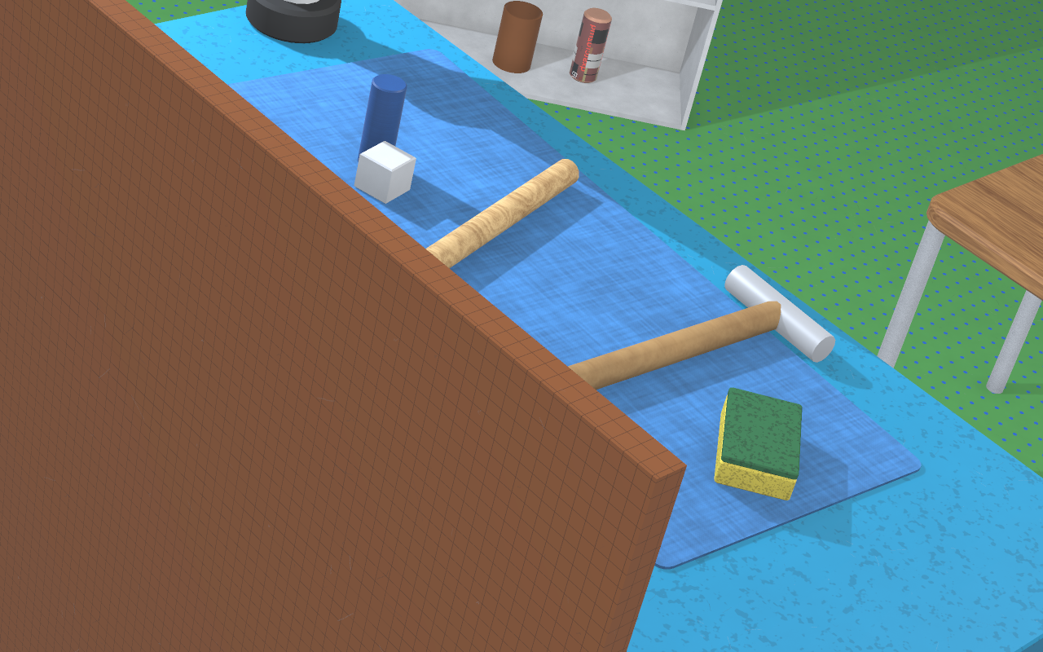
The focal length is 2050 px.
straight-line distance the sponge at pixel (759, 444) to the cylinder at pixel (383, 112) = 0.47 m
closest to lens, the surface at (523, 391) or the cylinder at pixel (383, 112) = the surface at (523, 391)
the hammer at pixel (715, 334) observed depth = 1.69 m
